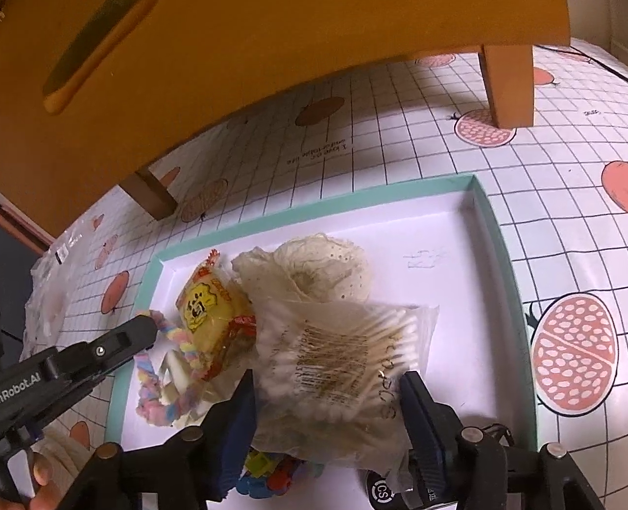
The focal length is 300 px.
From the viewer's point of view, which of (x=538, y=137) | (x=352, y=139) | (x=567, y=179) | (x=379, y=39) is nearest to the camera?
(x=379, y=39)

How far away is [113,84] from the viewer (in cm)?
10.1

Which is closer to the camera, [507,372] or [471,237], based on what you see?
[507,372]

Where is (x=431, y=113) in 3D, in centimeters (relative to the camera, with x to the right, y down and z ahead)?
(11.8, -15.0, 27.0)

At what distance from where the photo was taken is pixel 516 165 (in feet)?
0.63

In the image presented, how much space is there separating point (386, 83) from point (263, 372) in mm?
383

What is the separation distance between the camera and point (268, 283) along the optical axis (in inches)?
6.12

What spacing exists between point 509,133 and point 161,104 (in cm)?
26.7

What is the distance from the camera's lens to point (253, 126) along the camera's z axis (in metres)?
0.42

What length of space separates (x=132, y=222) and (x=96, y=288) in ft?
0.41

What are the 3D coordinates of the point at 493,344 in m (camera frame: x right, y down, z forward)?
(0.094, 0.045, 0.132)

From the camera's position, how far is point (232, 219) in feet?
0.97

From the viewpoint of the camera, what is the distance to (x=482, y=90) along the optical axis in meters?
0.27

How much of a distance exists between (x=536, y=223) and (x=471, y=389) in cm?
11.9

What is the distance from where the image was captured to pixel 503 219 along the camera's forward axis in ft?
0.57

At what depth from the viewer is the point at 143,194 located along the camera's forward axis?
34.1cm

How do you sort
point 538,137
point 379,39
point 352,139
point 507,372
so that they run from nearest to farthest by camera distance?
point 379,39
point 507,372
point 538,137
point 352,139

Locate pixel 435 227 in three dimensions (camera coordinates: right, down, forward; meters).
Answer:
(0.080, -0.020, 0.188)

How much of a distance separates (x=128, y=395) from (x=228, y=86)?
0.25m

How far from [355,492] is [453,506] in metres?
0.05

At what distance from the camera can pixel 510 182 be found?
186 mm

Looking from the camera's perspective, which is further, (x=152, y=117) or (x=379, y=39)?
(x=152, y=117)

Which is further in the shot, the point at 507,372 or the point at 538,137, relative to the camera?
the point at 538,137
